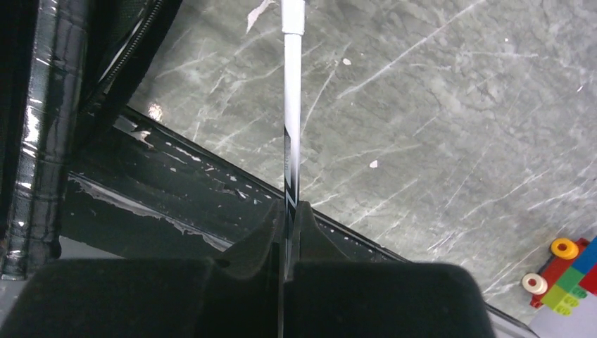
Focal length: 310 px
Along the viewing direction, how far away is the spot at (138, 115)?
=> 24.6 centimetres
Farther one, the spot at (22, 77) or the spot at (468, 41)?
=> The spot at (468, 41)
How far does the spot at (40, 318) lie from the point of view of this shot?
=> 2.9 centimetres
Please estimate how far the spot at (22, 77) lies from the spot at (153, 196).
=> 15.2 centimetres
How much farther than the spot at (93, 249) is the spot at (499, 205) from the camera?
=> 11.3 centimetres
